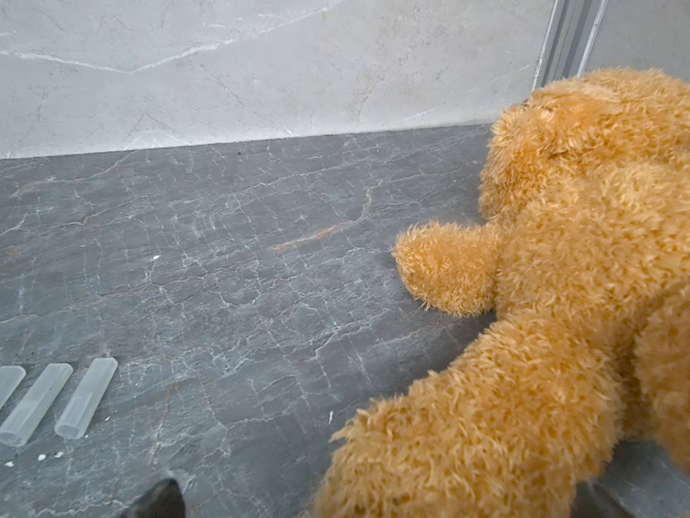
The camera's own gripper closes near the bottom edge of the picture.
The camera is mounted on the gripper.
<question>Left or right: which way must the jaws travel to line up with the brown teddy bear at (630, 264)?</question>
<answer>right</answer>
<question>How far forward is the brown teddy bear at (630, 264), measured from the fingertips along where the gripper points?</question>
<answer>8.5 centimetres</answer>
